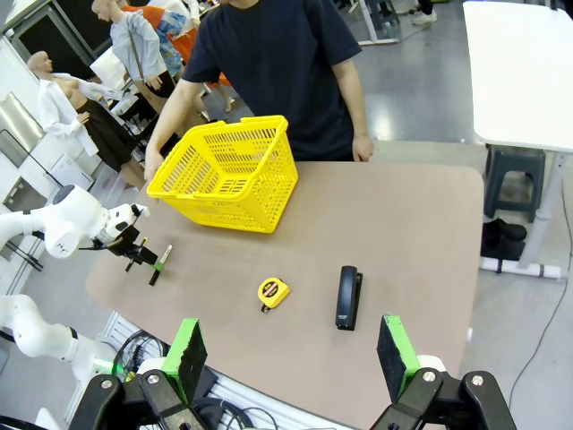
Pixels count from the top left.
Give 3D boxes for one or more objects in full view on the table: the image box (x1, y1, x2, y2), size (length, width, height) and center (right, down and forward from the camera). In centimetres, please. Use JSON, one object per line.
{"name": "black stapler", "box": [336, 266, 363, 331], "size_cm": [11.2, 3.6, 5.3], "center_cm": [11.8, 16.0, 58.6]}
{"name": "yellow tape measure", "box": [258, 278, 290, 314], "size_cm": [7.2, 5.7, 2.5], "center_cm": [-3.2, 17.1, 67.8]}

